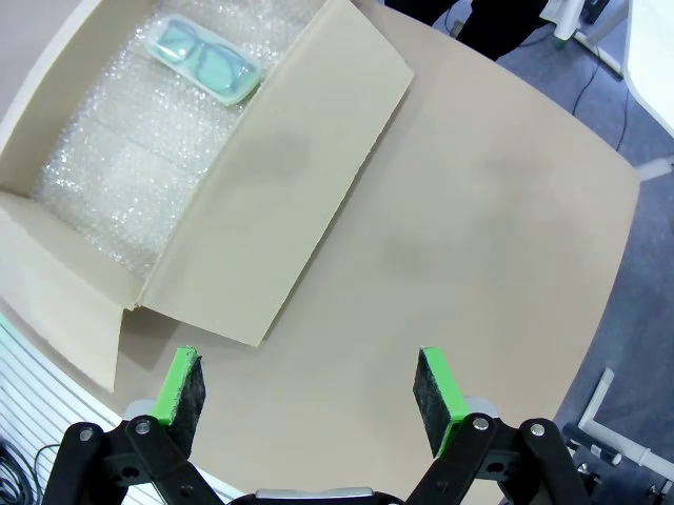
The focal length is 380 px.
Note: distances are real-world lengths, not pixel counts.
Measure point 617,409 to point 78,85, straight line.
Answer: 1.978 m
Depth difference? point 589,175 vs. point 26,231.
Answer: 0.129 m
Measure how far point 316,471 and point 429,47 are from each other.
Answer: 0.511 m
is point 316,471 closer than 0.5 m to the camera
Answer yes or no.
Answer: yes
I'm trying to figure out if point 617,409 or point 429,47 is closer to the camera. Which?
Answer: point 429,47
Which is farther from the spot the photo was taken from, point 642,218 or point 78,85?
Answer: point 642,218
